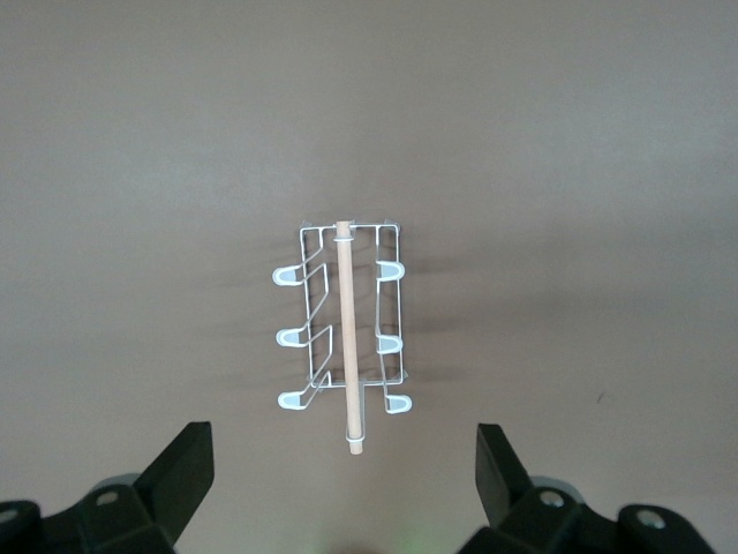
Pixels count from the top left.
In three-dimensional space, how far apart are the point at (315, 309) and the cup holder at (345, 335) (metres)?
about 0.179 metres
How far does the point at (570, 115) sit from the point at (415, 98) (metres)?
about 0.209 metres
Give the depth of the cup holder at (345, 335) relative to the camera. In metres, please.
about 0.457 metres
Can you tell how far the point at (575, 386) is from the camera (metres)?
about 0.660 metres
From the camera, how far is the point at (236, 76) (metres)?
about 0.584 metres
I want to know how far the point at (458, 409) is from the camera. In metres, please.
about 0.664 metres
What is the depth value of the point at (415, 98) (metres)?
about 0.589 metres
camera to the point at (315, 309) distance pls
In metres, please.
about 0.627 metres
